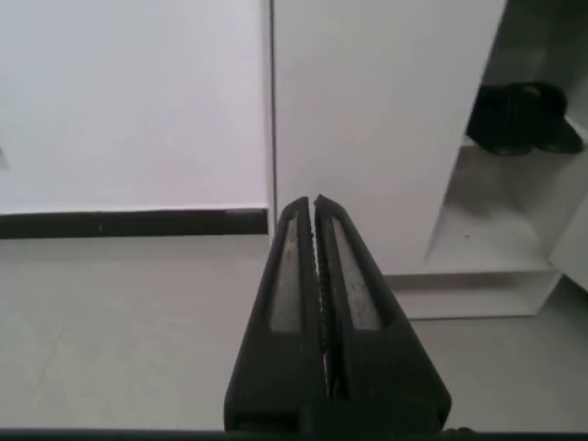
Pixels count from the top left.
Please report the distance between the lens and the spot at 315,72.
About 38.8 cm.
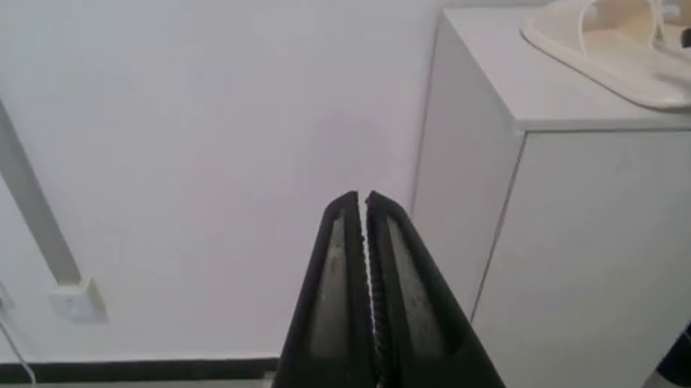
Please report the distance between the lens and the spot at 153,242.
About 65.0 cm.
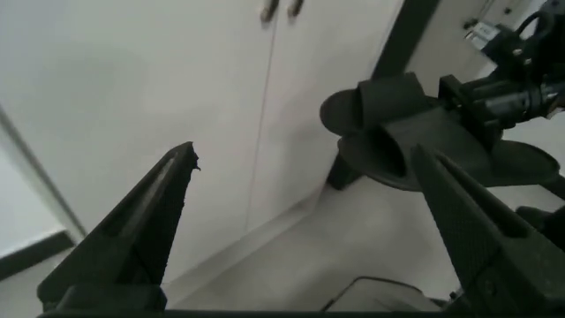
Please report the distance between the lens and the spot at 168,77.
About 18.9 cm.
